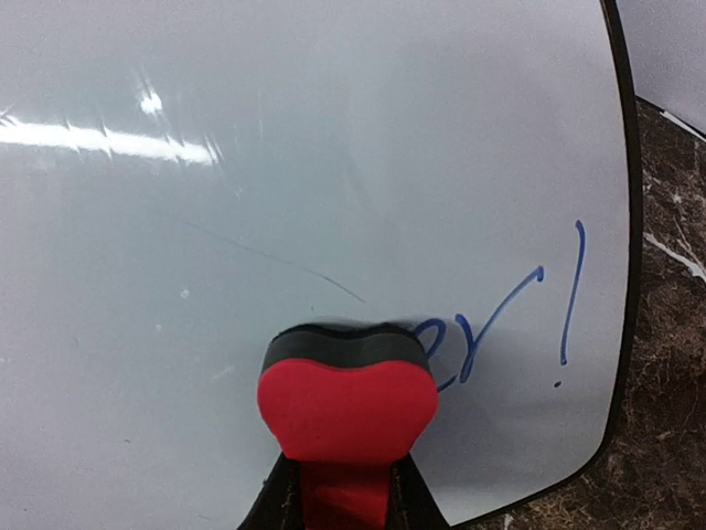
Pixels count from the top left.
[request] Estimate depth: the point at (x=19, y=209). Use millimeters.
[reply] 71 millimeters.
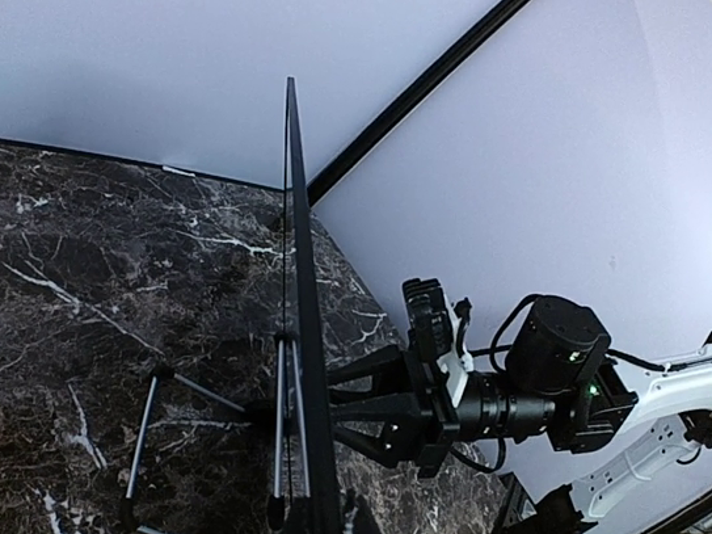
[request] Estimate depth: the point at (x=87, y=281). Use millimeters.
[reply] 366 millimeters.
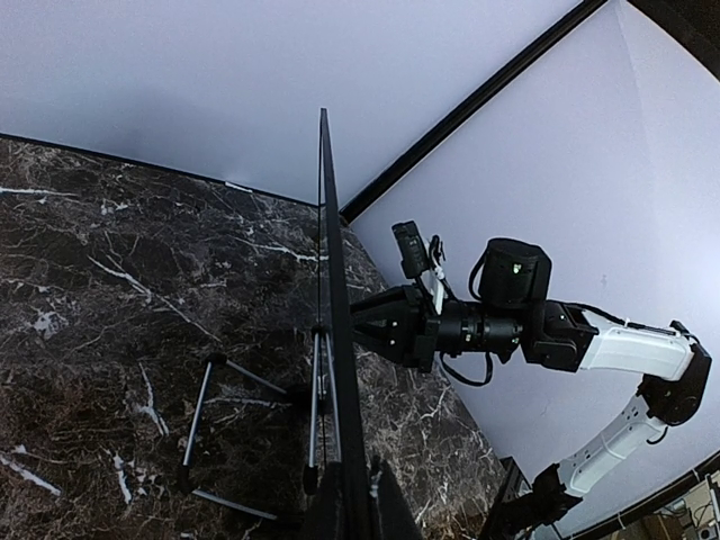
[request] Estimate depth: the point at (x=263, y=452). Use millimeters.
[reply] 348 millimeters.
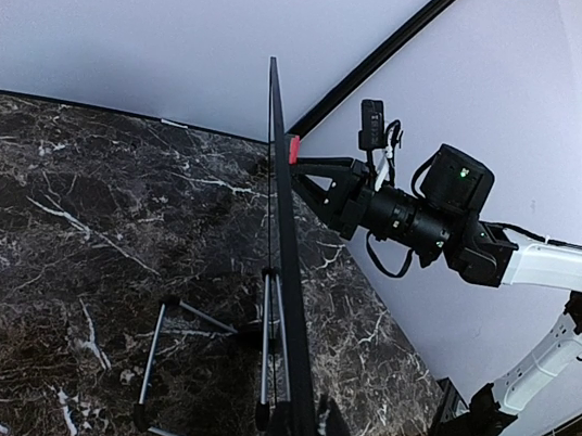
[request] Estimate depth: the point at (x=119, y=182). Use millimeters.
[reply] 438 millimeters.
